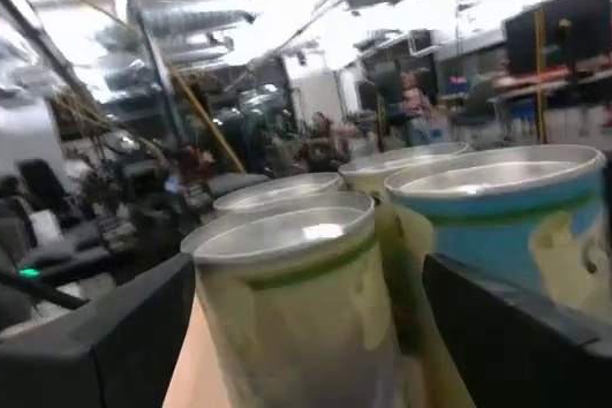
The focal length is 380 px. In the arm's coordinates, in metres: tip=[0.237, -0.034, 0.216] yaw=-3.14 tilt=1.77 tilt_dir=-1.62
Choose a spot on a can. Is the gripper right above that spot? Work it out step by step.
Can: at (294, 294)
Spot straight below the gripper: (318, 278)
Error right in the image ≈ -0.008 m
Error up in the image ≈ 0.002 m
Image right, in the arm's axes = (cos(yaw), sin(yaw)) = (cos(-3.14), sin(-3.14)) = (-1.000, -0.002)
Image up, in the arm's axes = (-sin(yaw), cos(yaw)) = (0.002, -1.000)
Move = error right * image right + error up * image up = -0.008 * (-1.000, -0.002) + 0.002 * (0.002, -1.000) = (0.008, -0.002) m
Target = tip + move = (0.237, -0.034) + (0.008, -0.002) = (0.245, -0.036) m
Length of the move = sqrt(0.008^2 + (-0.002)^2) = 0.008 m
Lined up (within 0.02 m)? 0.008 < 0.02, so yes
